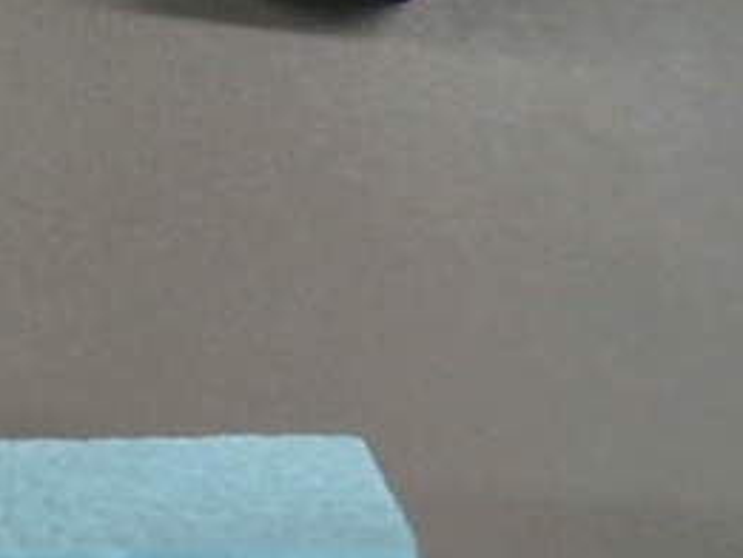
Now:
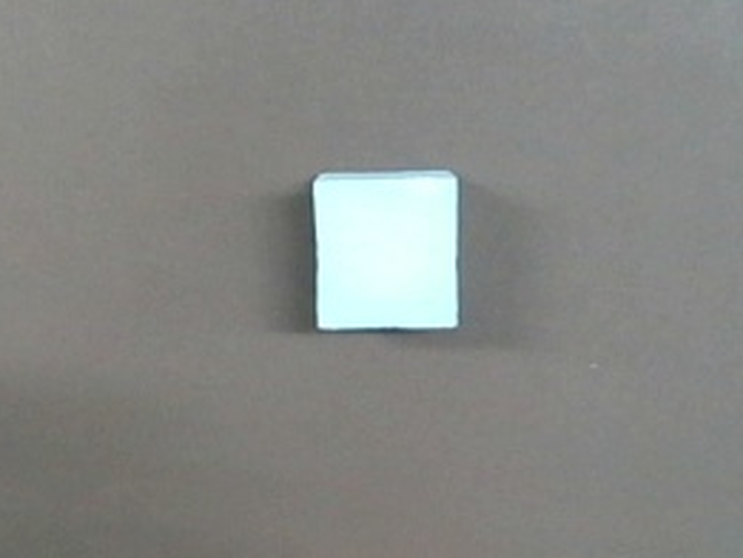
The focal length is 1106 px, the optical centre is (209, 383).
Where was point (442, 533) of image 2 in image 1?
out of view
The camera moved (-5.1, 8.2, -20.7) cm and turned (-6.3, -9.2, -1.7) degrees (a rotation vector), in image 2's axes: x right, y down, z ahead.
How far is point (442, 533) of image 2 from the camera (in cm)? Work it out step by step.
Match in image 1: out of view, so can't triangulate
Depth by eye ≈ 54.5 cm
